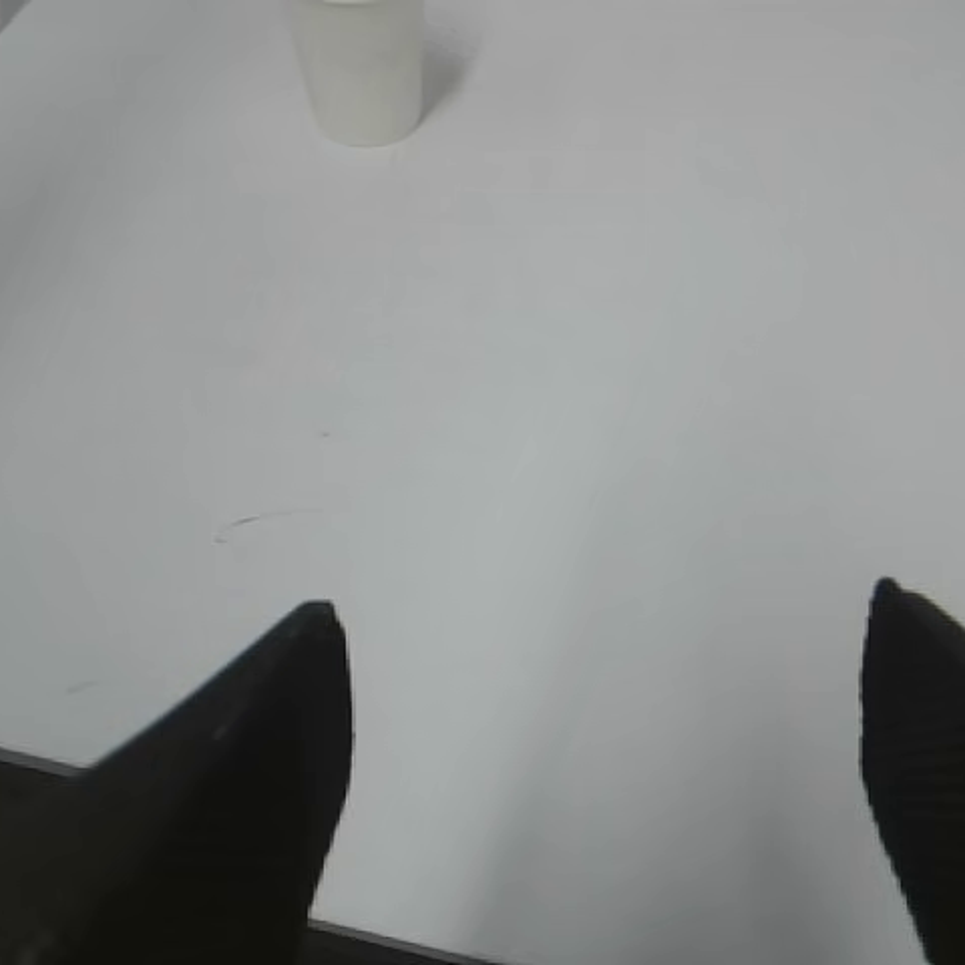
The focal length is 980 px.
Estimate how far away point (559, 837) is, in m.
0.315
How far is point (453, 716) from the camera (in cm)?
33.3
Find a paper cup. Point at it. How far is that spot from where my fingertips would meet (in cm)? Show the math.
Where the fingertips would meet: at (608, 653), depth ≈ 12.1 cm
Paper cup: at (366, 71), depth ≈ 46.0 cm
Forward = object depth - fingertip depth = 46.0 - 12.1 = 33.9 cm
Right of the fingertips ≈ -11.5 cm
Down from the fingertips ≈ -19.9 cm
Straight-line distance = sqrt(forward^2 + right^2 + down^2) = sqrt(33.9^2 + (-11.5)^2 + (-19.9)^2) = 41.0 cm
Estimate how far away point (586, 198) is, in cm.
50.2
